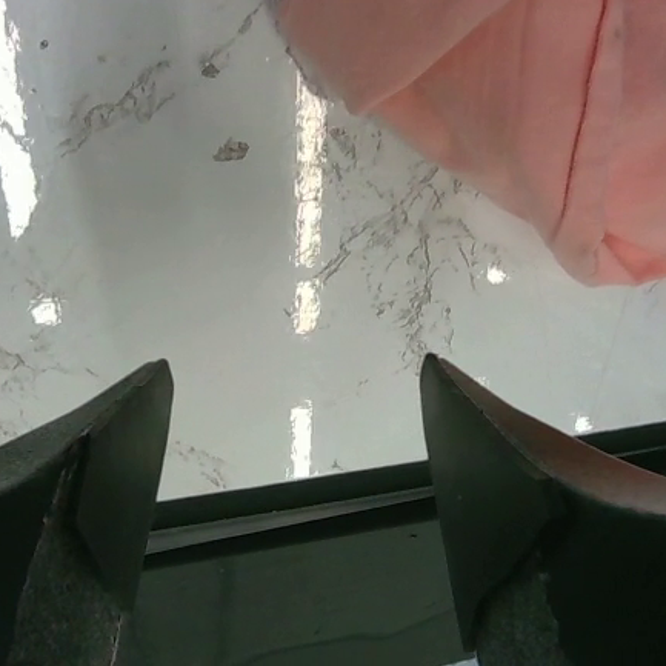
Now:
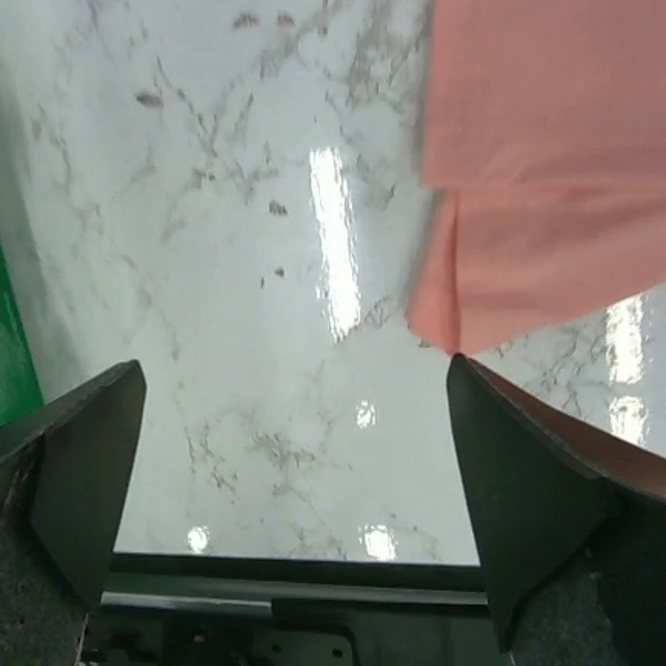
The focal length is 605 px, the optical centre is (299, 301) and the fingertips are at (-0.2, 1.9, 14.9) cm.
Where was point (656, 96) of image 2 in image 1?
out of view
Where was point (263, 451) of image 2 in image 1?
out of view
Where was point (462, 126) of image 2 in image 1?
out of view
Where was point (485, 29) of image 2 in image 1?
out of view
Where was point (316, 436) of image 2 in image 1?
[24, 320]
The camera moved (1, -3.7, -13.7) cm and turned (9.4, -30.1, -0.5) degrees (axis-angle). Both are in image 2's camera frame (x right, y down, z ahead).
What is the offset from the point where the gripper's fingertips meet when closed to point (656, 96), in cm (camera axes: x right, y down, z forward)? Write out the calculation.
Match in image 1: out of view, so can't triangulate
Depth by eye: about 25.8 cm
Right of the camera: about 15.4 cm
Down from the camera: about -8.9 cm
Offset = (right, down, depth) - fingertips = (15.4, -8.9, 25.8) - (-0.2, 1.9, 14.9) = (15.6, -10.8, 10.9) cm
Between the fingers? no
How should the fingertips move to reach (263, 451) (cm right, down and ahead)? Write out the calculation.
Match in image 1: out of view, so can't triangulate
Depth by eye: about 35.6 cm
Right of the camera = (x - centre x) * depth / focal length = (263 - 299) * 35.6 / 605 = -2.1 cm
Down from the camera = (y - centre y) * depth / focal length = (451 - 301) * 35.6 / 605 = 8.8 cm
Offset = (right, down, depth) - fingertips = (-2.1, 8.8, 35.6) - (-0.2, 1.9, 14.9) = (-1.9, 6.9, 20.7) cm
Between the fingers? no
